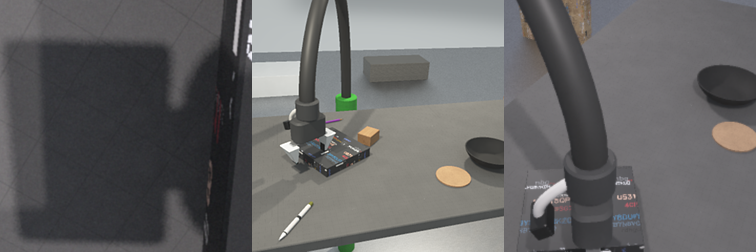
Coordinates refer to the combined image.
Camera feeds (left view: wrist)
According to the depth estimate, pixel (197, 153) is 11.1 centimeters from the camera.
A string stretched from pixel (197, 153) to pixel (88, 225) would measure 3.0 centimeters.
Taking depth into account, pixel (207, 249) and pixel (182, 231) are 1.2 centimeters apart.
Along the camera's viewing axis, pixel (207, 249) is 10.7 centimeters out.
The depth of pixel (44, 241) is 12.2 centimeters.
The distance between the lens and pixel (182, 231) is 11.8 centimeters.
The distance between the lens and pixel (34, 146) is 11.3 centimeters.
